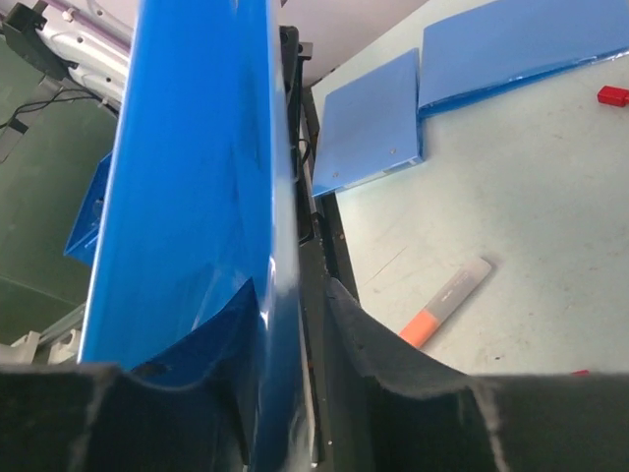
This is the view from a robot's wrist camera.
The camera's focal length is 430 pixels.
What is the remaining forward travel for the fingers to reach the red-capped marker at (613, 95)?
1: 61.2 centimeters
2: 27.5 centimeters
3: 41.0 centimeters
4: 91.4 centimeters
2

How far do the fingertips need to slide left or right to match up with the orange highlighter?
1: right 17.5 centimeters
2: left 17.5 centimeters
1

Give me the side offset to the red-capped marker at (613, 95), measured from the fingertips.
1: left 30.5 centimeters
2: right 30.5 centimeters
2

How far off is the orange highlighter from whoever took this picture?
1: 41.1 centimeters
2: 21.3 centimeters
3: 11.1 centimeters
1

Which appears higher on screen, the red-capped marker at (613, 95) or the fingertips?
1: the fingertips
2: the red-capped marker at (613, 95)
2

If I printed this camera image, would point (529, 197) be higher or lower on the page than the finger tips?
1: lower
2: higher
2

